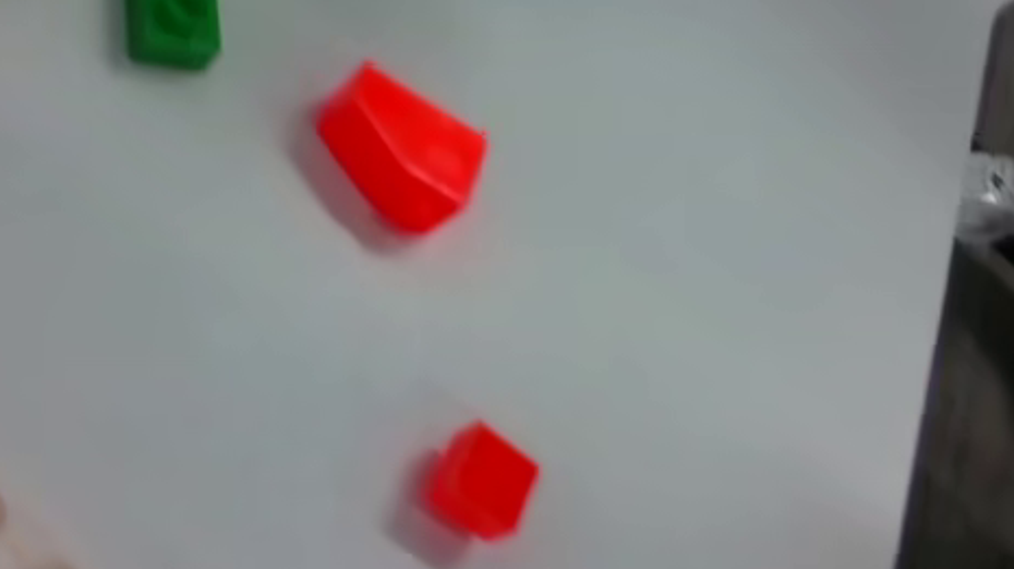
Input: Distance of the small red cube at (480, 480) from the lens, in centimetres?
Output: 24.1 cm
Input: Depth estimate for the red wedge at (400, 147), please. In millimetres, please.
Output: 261 mm
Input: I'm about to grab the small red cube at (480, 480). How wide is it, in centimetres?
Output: 1.8 cm
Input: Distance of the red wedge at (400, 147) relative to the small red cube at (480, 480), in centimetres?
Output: 6.7 cm
